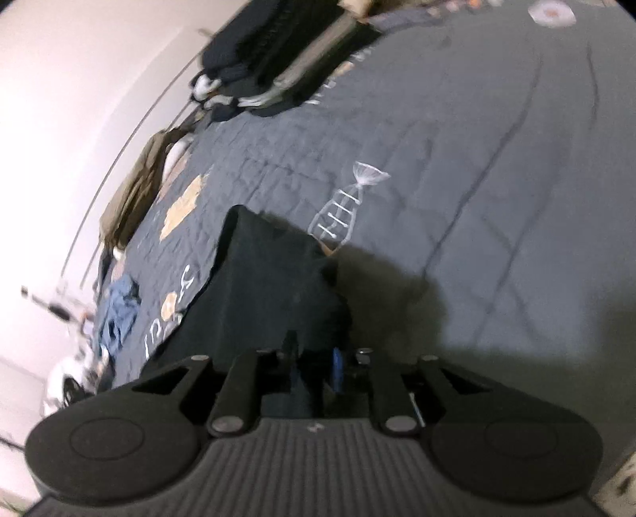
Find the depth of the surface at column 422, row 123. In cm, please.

25.7

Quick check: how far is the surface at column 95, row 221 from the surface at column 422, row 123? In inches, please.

71.4

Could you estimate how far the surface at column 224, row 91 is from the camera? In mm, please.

680

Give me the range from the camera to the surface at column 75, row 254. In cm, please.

139.0

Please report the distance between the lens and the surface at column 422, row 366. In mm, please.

84

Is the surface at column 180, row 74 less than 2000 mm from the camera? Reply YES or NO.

YES.

